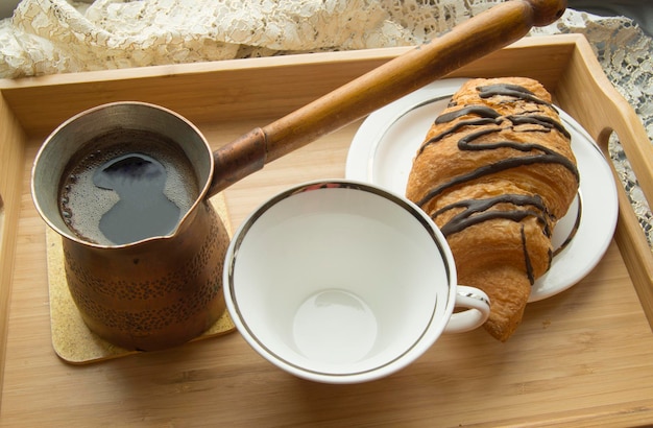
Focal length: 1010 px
Side to side, the width of the gold coaster is about 9.4 centimetres.
A grasp on the flaky pastry crust requires a jaw opening of about 8.2 centimetres.
The white ceramic cup measures 9.1 centimetres across.
A string stretched from the white plate at pixel (410, 129) to the gold coaster at pixel (71, 321) would measure 20.3 centimetres.
Tip to tip, the flaky pastry crust measures about 12.4 centimetres.
